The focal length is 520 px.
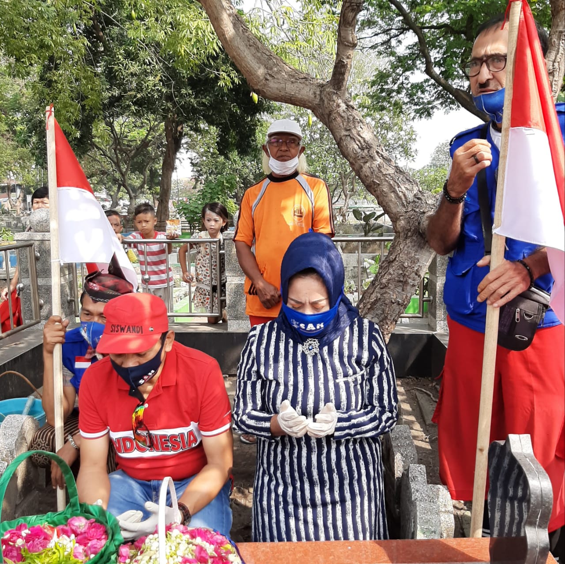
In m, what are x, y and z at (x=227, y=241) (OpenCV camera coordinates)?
(-0.60, -0.44, 5.57)

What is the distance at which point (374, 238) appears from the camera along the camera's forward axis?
5.52 metres

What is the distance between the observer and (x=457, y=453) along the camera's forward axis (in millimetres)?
2357

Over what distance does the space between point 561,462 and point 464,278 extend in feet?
2.75

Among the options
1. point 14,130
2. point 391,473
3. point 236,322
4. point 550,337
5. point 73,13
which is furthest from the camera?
point 14,130

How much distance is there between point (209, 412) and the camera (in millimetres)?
2121

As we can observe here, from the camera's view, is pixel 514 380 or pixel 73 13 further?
pixel 73 13

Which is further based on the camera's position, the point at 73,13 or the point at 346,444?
the point at 73,13

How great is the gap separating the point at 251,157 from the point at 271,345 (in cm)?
1942

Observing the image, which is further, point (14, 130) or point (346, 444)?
point (14, 130)

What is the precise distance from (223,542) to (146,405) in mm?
921

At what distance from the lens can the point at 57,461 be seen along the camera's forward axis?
4.76 feet

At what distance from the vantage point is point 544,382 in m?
2.05

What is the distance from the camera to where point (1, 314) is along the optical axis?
545cm

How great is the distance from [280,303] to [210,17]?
75.2 inches

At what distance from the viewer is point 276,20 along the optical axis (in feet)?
29.4

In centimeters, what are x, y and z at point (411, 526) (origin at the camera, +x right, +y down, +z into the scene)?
(51, 96, 204)

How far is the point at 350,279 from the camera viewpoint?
8.79 metres

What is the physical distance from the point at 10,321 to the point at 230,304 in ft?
7.44

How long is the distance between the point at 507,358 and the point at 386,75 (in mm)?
12295

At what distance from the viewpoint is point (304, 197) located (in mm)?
3410

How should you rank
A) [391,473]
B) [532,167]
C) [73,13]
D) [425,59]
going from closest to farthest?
[532,167], [391,473], [73,13], [425,59]

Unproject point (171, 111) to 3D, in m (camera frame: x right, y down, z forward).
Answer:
(-2.93, -4.50, 13.72)
